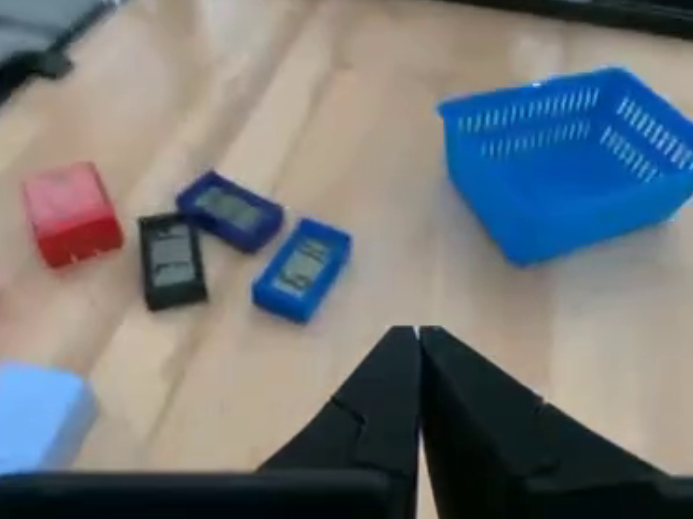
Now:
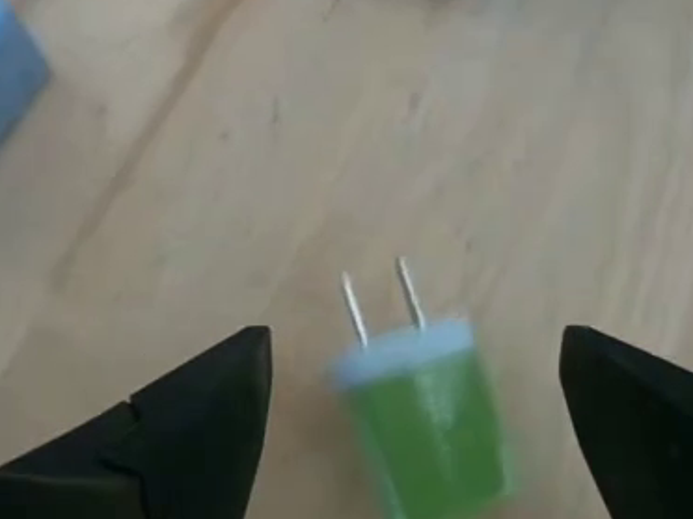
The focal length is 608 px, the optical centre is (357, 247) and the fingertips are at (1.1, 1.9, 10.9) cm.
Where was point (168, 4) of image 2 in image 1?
[156, 363]
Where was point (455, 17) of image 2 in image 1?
[307, 340]
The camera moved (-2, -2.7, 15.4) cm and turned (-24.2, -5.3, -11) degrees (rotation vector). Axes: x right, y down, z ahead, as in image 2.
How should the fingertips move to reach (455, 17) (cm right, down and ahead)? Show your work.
In image 1: (307, 340)
Lens distortion: small
Without the rotation = (307, 340) rotated by (24.2, 5.3, 11) degrees = (371, 74)
Shift in x = 371 − 455 = -84 px
Pixels from centre = 371 − 357 = 14 px
Depth = (focal length × move right − pixels from centre × move ahead) / shift = (608 × (-2) − 14 × 15.4) / (-84) = (-1216 − 215.6) / (-84) = -1431.6 / (-84) = 17.0 cm
Right of the camera = (x − centre x) × depth / focal length = (455 − 357) × 17.0 / 608 = 2.7 cm
Down from the camera = (y − centre y) × depth / focal length = (17 − 247) × 17.0 / 608 = -6.4 cm
Offset = (right, down, depth) − fingertips = (2.7, -6.4, 17.0) − (1.1, 1.9, 10.9) = (1.6, -8.3, 6.1) cm
Between the fingers? no
